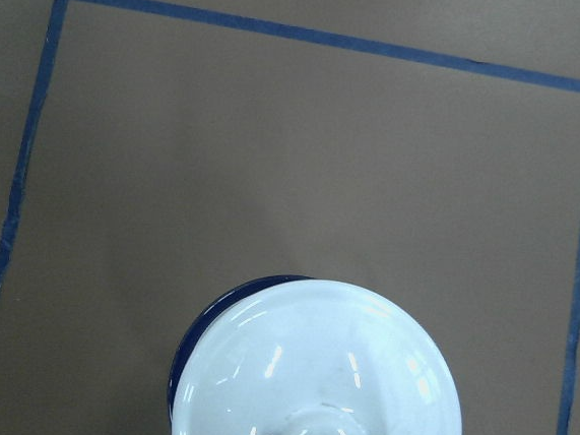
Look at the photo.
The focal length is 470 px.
Checking: how far is the point at (x=64, y=14) from my camera right now? Roughly is fine.
Answer: 0.33 meters
From the camera, how far is the point at (x=35, y=270)? Roughly is fine.
Answer: 0.32 meters
Tell me the distance from the camera to the point at (x=135, y=413). Roughly is fine.
Answer: 0.32 meters
Depth reading at the point at (x=390, y=203)? Roughly is fine.
Answer: 0.34 meters
